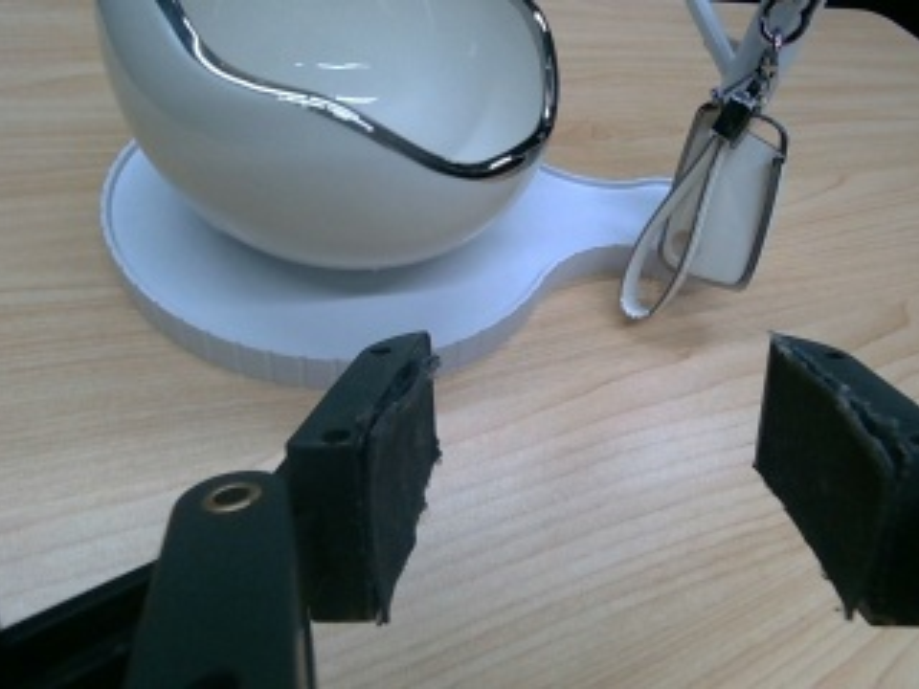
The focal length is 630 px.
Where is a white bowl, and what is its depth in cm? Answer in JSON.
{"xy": [340, 122], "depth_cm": 15.2}
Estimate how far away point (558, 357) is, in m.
0.237
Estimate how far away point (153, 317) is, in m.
0.202
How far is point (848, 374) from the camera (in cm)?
8.7
